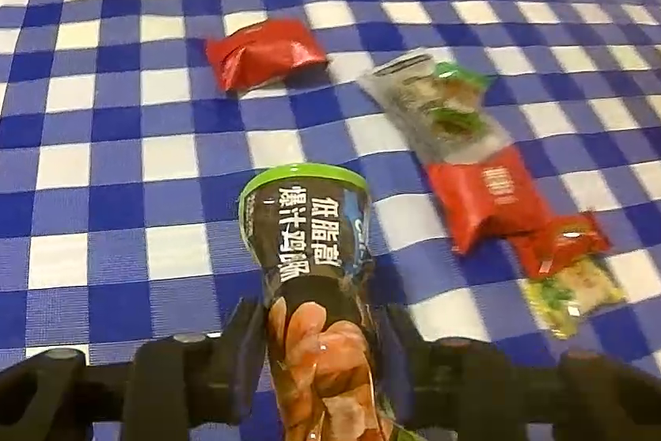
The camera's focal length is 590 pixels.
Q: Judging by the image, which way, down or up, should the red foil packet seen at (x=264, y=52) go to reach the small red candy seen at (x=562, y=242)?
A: Down.
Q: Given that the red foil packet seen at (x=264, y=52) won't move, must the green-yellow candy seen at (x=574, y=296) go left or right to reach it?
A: Left.
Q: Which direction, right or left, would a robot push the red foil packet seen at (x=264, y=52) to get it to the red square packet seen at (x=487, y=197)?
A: Right.
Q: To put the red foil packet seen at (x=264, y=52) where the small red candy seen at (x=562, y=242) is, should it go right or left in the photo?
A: Right.
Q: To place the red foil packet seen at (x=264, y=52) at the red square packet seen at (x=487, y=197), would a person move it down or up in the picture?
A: Down.
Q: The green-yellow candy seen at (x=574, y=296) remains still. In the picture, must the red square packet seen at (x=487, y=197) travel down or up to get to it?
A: Down.
